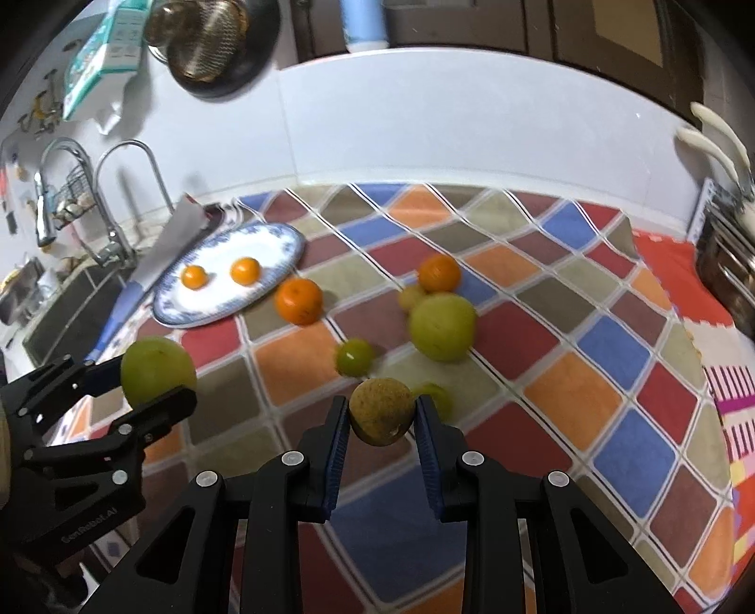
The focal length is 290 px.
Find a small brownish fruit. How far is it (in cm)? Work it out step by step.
Pixel: (381, 410)
Edges: (381, 378), (381, 447)
Apparent size = 447 − 378 = 69 px
Actual size ≈ 2.9 cm
Distance from the camera = focal length × actual size / apparent size = 290 × 2.9 / 69 = 12.2 cm
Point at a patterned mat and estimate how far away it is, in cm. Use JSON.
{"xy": [612, 402], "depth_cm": 16.7}
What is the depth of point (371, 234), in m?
0.359
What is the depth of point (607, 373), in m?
0.185
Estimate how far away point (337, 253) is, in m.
0.334
